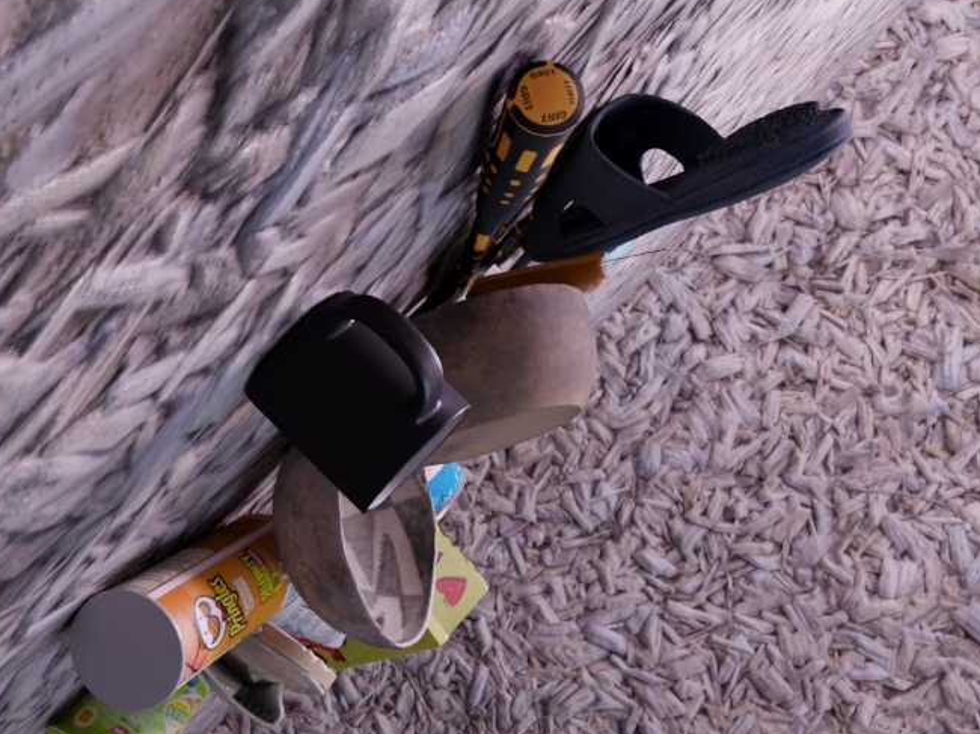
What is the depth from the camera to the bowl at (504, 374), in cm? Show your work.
Edges: (412, 322), (592, 322)
Real size across the view ≈ 11.5 cm
Size in the image = 592 - 412 = 180 px
Focal length ≈ 1380 px
Depth = focal length * real size / size in the image = 1380 * 11.5 / 180 = 88.2 cm
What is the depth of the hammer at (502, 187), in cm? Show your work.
Edges: (551, 60), (453, 301)
Real size across the view ≈ 14.5 cm
Size in the image = sqrt((551 - 453)^2 + (301 - 60)^2) = 260 px
Depth = focal length * real size / size in the image = 1380 * 14.5 / 260 = 77.0 cm
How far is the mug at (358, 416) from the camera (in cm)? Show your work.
Edges: (292, 324), (425, 463)
Real size across the view ≈ 9.7 cm
Size in the image = sqrt((425 - 292)^2 + (463 - 324)^2) = 192 px
Depth = focal length * real size / size in the image = 1380 * 9.7 / 192 = 69.7 cm
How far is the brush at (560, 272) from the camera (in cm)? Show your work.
Edges: (467, 293), (630, 257)
Real size across the view ≈ 10.6 cm
Size in the image = sqrt((630 - 467)^2 + (293 - 257)^2) = 167 px
Depth = focal length * real size / size in the image = 1380 * 10.6 / 167 = 87.6 cm
